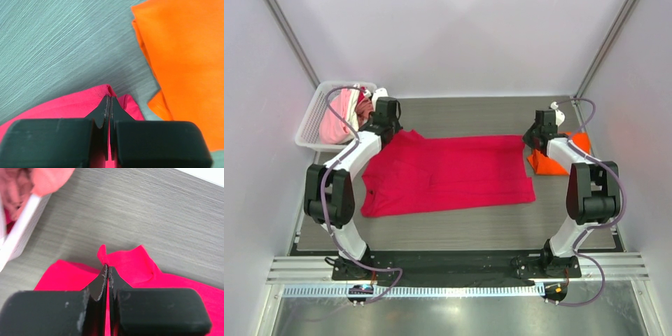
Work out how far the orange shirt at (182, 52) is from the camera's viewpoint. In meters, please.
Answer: 0.157 m
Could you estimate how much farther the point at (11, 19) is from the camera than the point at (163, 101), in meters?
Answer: 0.103 m
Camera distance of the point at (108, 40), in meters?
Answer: 0.222 m
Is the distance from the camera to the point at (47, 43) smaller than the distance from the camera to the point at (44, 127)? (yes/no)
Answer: no
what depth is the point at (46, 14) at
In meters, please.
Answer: 0.259 m
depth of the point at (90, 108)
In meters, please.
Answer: 0.232 m
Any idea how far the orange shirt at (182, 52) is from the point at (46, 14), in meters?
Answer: 0.249 m
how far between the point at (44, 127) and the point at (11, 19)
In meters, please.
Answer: 0.363 m
